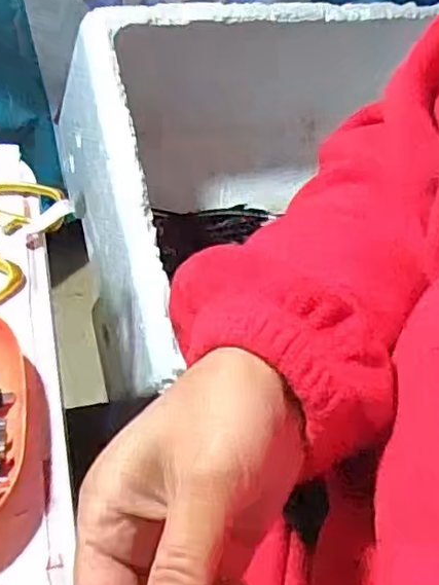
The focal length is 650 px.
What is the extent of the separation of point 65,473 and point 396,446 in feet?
0.599

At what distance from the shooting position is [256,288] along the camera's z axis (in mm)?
266

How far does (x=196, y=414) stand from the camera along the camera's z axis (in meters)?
0.236

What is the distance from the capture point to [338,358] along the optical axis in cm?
25.7

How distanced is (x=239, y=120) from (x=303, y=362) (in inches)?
21.00

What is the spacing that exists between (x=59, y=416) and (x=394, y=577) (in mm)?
206

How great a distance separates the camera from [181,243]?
2.245 feet

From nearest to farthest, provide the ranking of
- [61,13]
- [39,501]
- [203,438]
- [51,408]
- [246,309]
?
[203,438]
[246,309]
[39,501]
[51,408]
[61,13]

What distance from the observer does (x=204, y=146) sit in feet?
2.533

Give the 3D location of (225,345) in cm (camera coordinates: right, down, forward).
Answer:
(0.2, 2.1, 26.1)

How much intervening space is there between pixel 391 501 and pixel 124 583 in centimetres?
10.8

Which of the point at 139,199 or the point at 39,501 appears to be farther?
the point at 139,199

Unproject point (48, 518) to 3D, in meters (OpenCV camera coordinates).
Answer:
(-0.089, 0.117, 0.339)

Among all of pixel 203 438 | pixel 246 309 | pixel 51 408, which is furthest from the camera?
pixel 51 408

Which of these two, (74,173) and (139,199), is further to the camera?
(74,173)

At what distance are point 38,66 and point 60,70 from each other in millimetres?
23

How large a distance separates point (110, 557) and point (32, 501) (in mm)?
134

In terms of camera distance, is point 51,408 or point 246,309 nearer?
point 246,309

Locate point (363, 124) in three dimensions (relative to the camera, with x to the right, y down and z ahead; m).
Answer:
(0.084, -0.099, 0.383)

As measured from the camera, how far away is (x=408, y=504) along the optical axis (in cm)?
25.3

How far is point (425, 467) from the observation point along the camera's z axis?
0.250m

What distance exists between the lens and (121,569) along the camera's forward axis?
227 millimetres

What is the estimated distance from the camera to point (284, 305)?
0.258 metres
